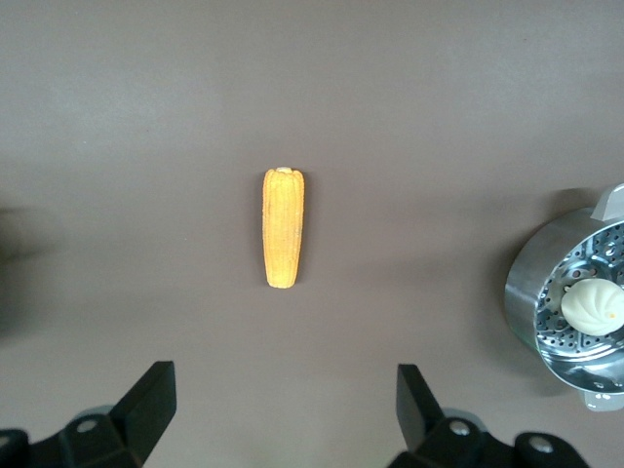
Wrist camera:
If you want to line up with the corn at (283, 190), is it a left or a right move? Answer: left
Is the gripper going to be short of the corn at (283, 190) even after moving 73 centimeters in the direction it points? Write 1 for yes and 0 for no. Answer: 0
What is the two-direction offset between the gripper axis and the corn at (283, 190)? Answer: 2.4 centimeters left and 7.9 centimeters up
